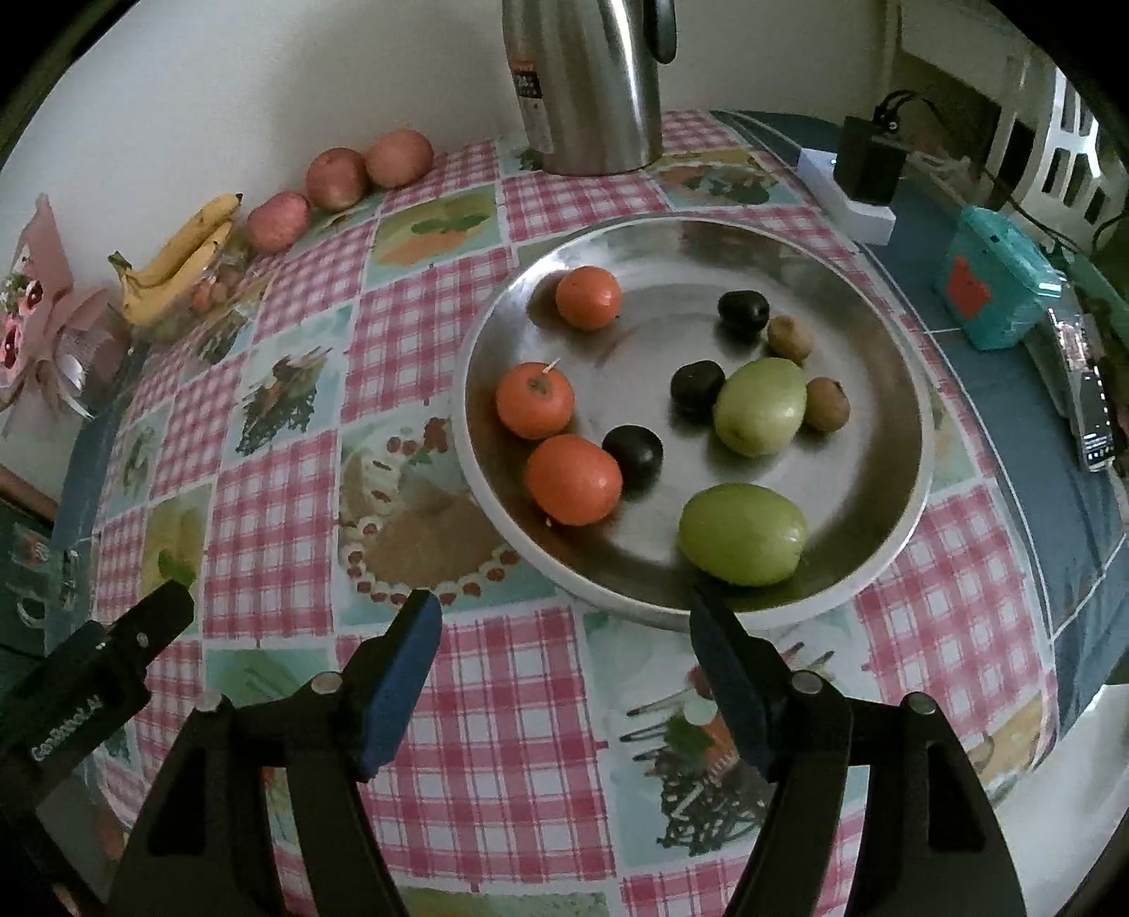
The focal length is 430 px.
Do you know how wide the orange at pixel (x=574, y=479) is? 3.9 centimetres
